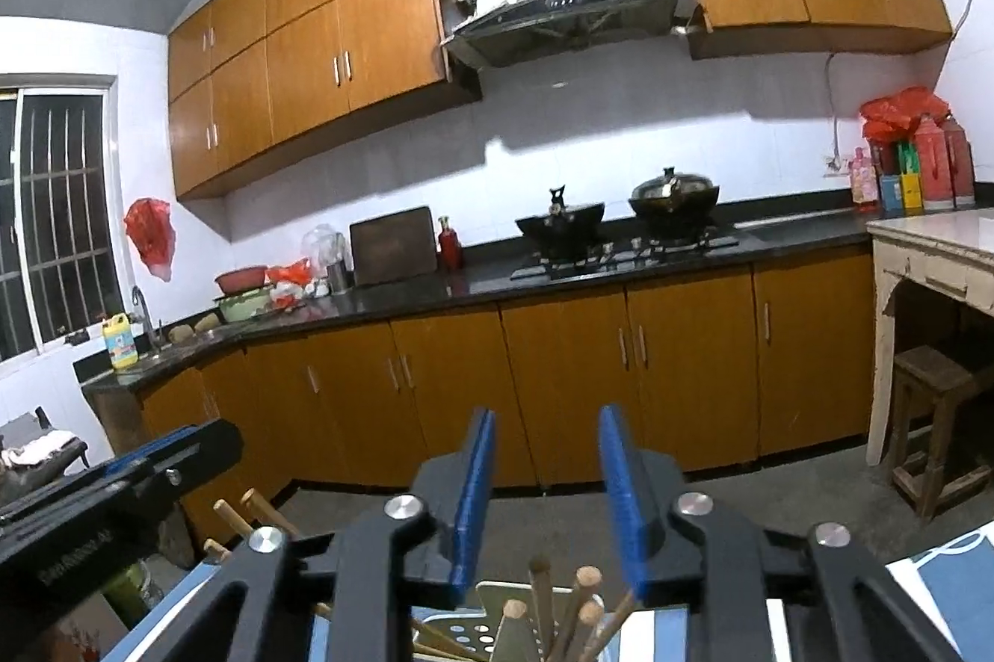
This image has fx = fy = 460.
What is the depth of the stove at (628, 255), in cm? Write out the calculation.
True size ≈ 77.2 cm
Edges: (509, 277), (734, 236)
Apparent size = √((734 − 509)² + (277 − 236)²) = 229 px
Distance = focal length × true size ÷ apparent size = 460 × 77.2 ÷ 229 = 155.1 cm
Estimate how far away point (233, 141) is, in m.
1.642
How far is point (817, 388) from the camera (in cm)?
129.5
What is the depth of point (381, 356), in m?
1.492
